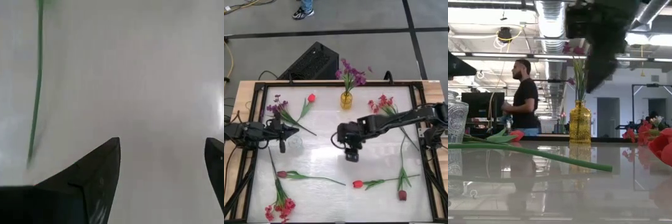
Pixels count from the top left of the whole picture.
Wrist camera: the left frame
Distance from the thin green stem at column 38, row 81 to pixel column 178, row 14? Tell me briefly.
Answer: roughly 18.8 cm
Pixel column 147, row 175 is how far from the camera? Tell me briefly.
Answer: 21.7 cm from the camera.
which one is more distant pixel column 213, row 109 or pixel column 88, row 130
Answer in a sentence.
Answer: Pixel column 88, row 130 is farther.
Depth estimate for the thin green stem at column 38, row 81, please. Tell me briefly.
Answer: Looks like 26.7 cm.
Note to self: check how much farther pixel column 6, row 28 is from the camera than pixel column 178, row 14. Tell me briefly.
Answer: 6.6 cm more distance.
